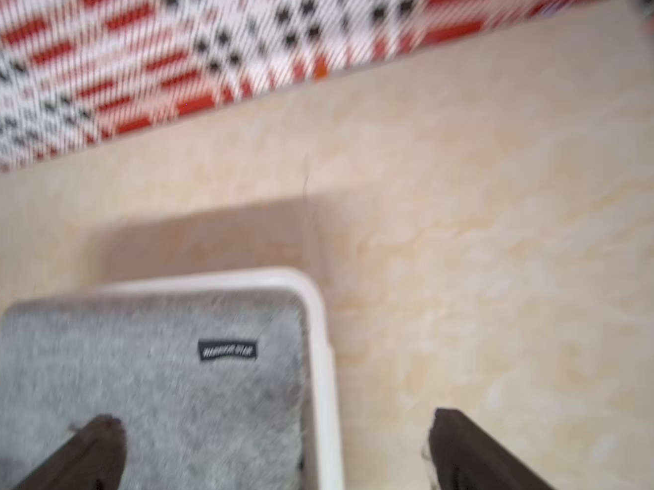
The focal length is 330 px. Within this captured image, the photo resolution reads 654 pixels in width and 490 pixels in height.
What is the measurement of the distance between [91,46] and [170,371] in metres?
0.381

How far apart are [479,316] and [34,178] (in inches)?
27.43

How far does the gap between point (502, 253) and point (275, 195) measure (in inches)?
9.90

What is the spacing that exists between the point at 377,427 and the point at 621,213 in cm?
29.0

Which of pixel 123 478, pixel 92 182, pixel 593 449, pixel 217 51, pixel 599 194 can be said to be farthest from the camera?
pixel 92 182

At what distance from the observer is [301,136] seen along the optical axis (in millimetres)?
437

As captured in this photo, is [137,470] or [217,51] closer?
[137,470]

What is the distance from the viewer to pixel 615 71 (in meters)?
0.396

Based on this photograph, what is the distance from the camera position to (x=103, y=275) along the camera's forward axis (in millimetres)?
432

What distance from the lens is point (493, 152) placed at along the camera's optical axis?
1.284 ft

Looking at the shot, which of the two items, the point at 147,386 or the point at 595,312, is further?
the point at 595,312

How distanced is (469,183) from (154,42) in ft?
1.312

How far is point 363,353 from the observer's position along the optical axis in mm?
354

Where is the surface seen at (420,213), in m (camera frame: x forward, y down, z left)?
(0.384, -0.031, -0.096)

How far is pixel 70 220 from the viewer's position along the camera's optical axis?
469 millimetres

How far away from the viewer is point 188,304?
0.265 m

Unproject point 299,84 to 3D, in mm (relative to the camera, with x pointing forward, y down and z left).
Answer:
(461, -205, 41)

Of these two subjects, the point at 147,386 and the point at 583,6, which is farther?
the point at 583,6

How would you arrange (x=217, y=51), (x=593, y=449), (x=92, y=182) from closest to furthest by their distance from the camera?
(x=593, y=449) → (x=217, y=51) → (x=92, y=182)

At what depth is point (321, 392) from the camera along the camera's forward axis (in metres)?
0.254

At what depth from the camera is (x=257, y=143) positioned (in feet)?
1.466

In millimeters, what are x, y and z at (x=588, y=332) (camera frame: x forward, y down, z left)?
(337, 72, -224)

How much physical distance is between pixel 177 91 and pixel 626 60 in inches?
20.27
